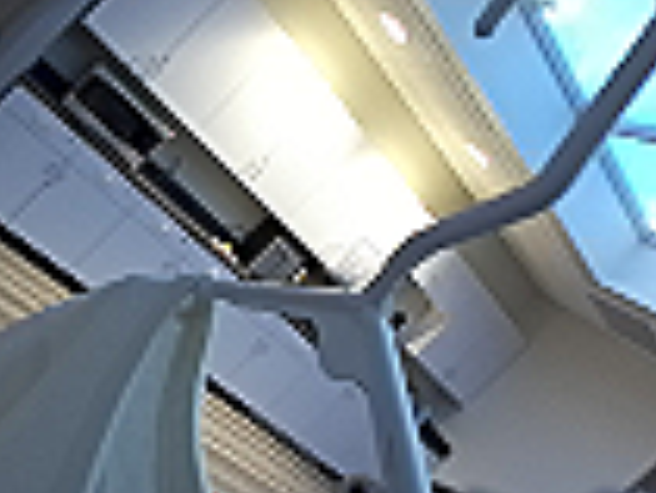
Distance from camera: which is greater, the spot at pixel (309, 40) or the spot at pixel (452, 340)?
The spot at pixel (452, 340), I'd say.
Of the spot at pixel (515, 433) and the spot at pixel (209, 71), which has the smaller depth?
Pretty sure it's the spot at pixel (209, 71).
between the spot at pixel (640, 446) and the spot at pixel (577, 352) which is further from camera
The spot at pixel (577, 352) is further.
